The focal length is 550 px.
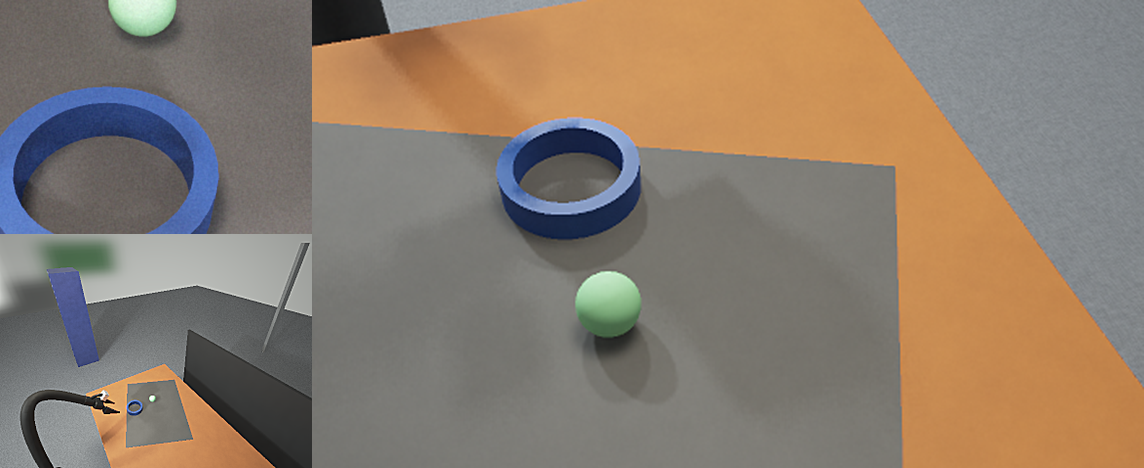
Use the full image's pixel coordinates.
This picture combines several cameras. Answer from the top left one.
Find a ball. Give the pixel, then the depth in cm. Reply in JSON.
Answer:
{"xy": [142, 1], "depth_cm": 31.2}

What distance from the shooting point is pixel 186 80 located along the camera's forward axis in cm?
31.7

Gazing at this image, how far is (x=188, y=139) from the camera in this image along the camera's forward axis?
0.255 metres

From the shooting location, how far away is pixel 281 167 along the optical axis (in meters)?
0.276

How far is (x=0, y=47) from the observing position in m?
0.329

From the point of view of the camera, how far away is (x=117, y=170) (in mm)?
271

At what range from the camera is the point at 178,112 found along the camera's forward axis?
10.47 inches

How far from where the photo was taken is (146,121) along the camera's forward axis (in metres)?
0.272
